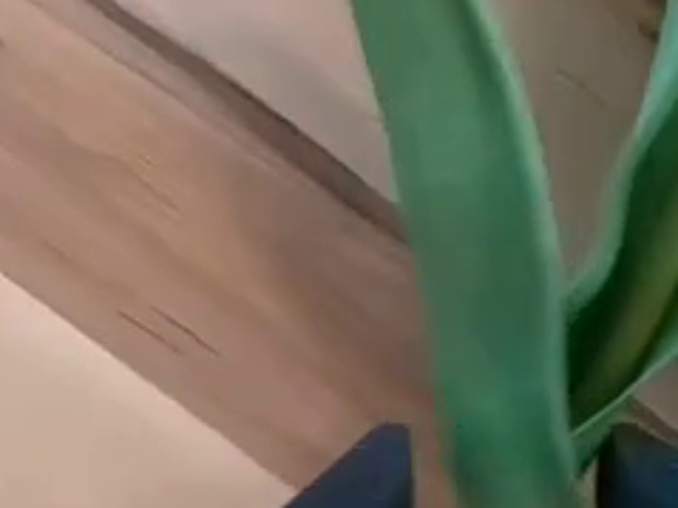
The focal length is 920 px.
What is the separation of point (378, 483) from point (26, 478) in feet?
0.284

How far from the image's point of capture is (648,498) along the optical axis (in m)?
0.082

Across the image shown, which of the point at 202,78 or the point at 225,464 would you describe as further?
the point at 225,464

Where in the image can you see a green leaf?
[469, 305]

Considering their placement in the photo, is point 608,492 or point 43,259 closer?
point 608,492

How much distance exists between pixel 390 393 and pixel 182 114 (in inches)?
1.80

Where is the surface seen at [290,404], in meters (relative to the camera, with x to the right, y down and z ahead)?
(-0.006, 0.022, 0.132)

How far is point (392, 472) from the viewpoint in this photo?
89 mm

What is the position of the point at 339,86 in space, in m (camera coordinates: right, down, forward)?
(0.000, -0.020, 0.111)

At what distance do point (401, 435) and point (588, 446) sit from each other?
0.027 meters

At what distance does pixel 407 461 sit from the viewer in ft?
0.305

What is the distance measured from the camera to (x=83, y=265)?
13.2 centimetres

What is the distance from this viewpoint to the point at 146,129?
12.0 cm

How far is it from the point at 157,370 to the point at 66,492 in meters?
0.032

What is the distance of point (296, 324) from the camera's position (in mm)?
126

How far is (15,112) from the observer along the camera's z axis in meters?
0.124

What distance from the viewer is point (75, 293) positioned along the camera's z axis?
13.4 centimetres

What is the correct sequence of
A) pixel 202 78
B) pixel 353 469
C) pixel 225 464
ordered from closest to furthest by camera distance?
pixel 353 469 < pixel 202 78 < pixel 225 464
